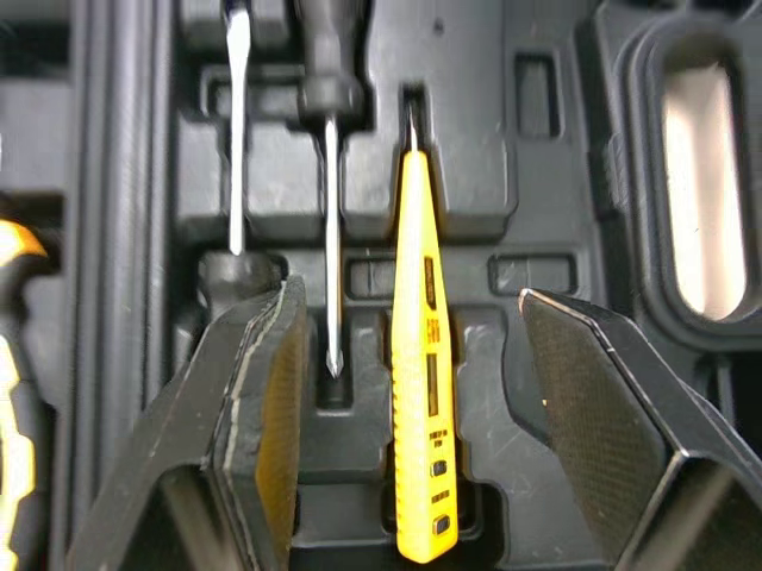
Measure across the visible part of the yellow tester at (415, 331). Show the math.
True size ~ 1.8 cm
Opposite edges: (390, 332), (449, 330)
Size in pixels = sqrt((449 - 390)**2 + (332 - 330)**2) = 59 px
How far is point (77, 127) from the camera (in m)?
0.119
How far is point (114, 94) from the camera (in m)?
0.120
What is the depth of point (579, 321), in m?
0.079
